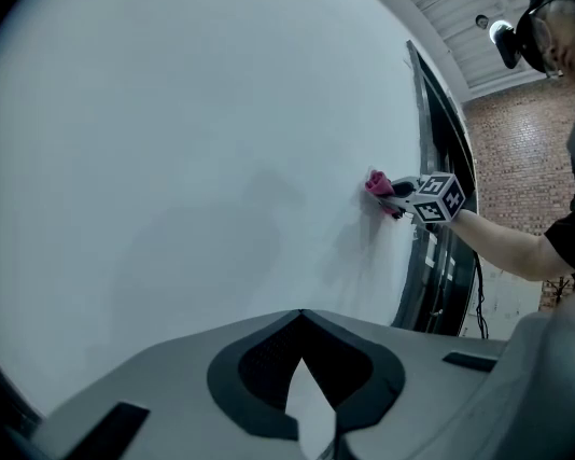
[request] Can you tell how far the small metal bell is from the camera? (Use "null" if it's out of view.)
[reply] null
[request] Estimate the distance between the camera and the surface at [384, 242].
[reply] 41.7 cm
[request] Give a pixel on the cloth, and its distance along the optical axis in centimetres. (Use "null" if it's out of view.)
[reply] [377, 182], 35.1 cm
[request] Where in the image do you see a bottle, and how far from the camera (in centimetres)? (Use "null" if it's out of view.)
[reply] null
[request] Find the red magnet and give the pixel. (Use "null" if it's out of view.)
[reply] null
